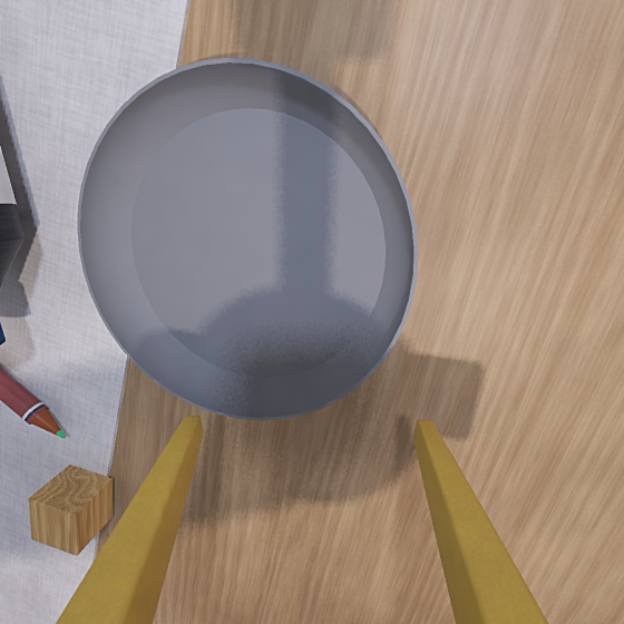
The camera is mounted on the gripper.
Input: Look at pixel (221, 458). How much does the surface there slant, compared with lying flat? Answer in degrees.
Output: 0
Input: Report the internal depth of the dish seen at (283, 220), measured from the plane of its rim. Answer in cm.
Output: 1.7
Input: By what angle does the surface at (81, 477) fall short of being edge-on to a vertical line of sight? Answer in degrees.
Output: 0
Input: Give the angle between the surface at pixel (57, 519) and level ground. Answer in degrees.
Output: 0
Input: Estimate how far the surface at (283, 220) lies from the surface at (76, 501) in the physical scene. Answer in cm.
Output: 17.2
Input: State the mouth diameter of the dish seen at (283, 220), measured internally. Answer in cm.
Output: 12.3
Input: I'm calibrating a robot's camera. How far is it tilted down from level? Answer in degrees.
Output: 69
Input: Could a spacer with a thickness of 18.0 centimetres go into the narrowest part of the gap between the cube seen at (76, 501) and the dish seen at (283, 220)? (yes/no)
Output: no
